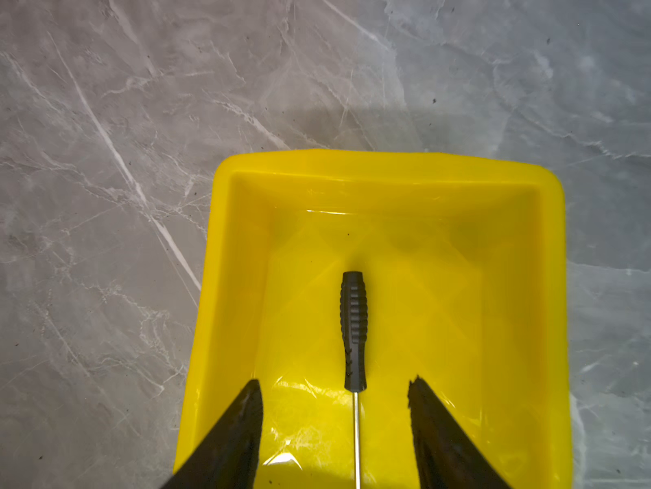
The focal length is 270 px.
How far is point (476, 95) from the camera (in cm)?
21.9
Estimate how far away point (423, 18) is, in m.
0.23
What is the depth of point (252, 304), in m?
0.19
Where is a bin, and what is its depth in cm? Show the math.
Pixel: (377, 164)
Endpoints: (197, 319), (567, 319)
Apparent size = 567 - 197 = 370 px
True size ≈ 18.2 cm
Depth = focal length × true size / apparent size = 270 × 18.2 / 370 = 13.3 cm
